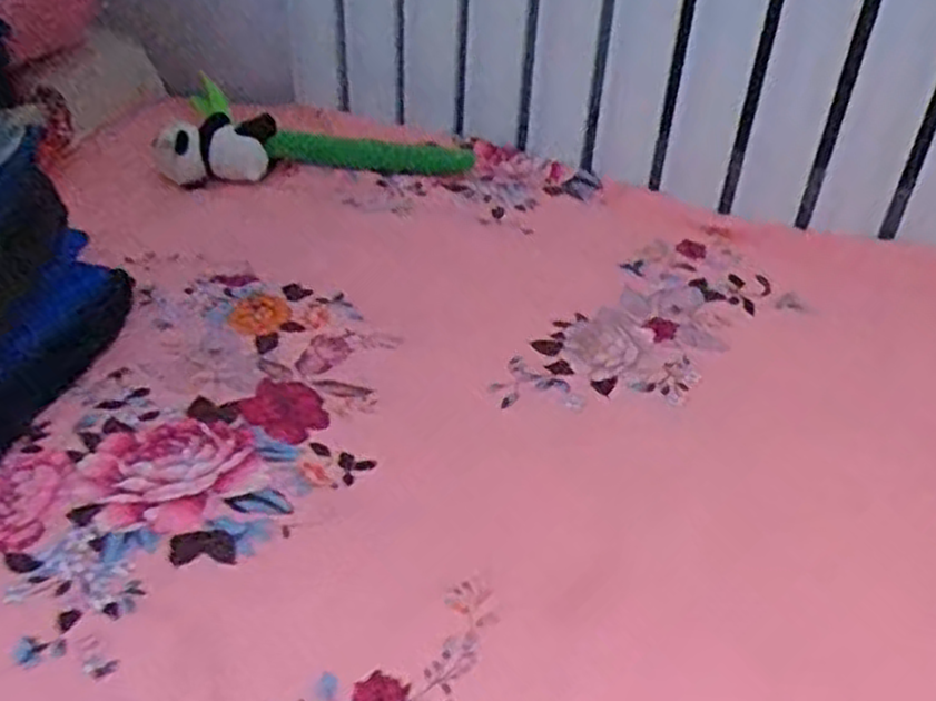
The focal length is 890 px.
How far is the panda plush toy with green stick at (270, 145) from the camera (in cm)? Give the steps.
Edge pixels: (154, 163), (470, 149)
Real size ~ 36.9 cm
Size in the image = sqrt((470 - 154)**2 + (163 - 149)**2) = 316 px
Distance from the camera = focal length * real size / size in the image = 890 * 36.9 / 316 = 103.9 cm
